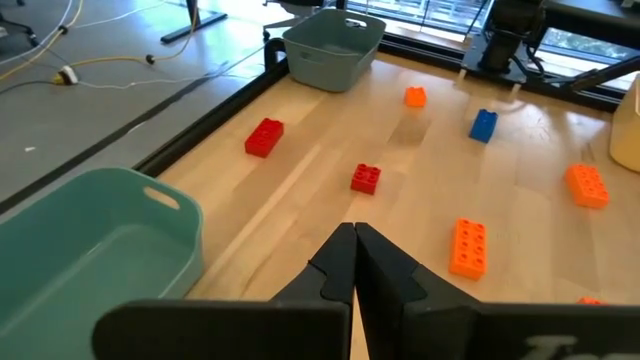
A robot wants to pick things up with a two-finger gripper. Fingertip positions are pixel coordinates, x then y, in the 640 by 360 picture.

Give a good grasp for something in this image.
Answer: [[346, 175], [384, 187]]

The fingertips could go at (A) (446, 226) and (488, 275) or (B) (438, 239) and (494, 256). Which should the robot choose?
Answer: B

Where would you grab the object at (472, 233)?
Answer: [[441, 242], [490, 256]]

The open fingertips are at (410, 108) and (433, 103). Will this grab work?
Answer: No

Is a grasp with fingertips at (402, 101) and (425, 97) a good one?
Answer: Yes

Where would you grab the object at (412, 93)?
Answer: [[395, 99], [433, 100]]

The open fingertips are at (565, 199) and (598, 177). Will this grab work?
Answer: Yes

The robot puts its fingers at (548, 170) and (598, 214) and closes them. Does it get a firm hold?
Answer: No

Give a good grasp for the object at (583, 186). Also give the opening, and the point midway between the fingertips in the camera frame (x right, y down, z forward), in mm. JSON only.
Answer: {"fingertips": [[560, 168], [610, 210]], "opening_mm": 84, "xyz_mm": [362, 7, 445]}

